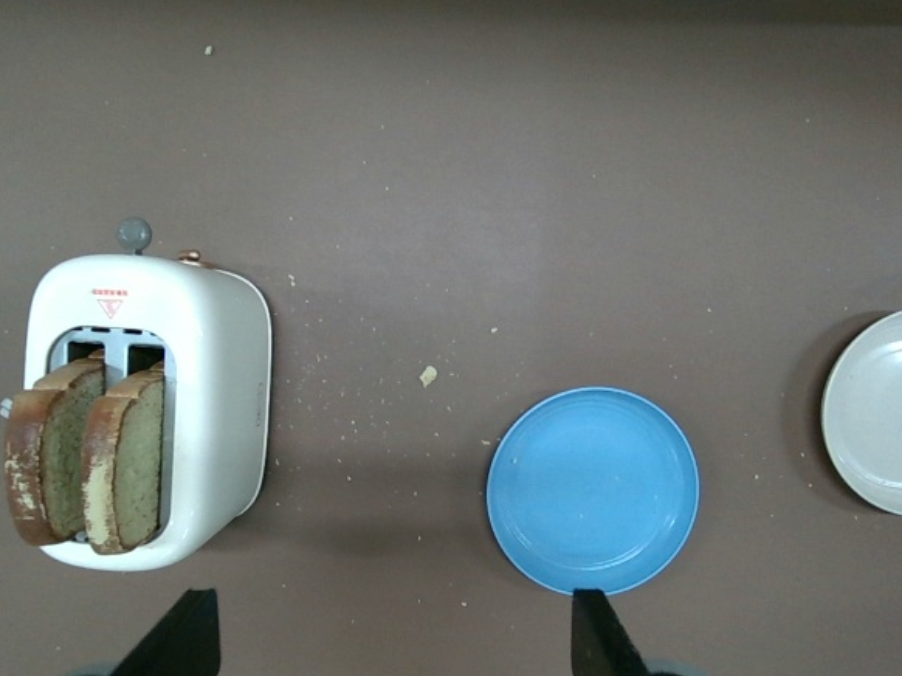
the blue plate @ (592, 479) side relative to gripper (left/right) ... right
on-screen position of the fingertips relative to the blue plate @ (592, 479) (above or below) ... below
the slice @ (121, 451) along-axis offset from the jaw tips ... 18.4 cm
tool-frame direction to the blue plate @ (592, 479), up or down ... down
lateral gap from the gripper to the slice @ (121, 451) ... 17.3 cm left
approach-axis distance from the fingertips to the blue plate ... 40.2 cm
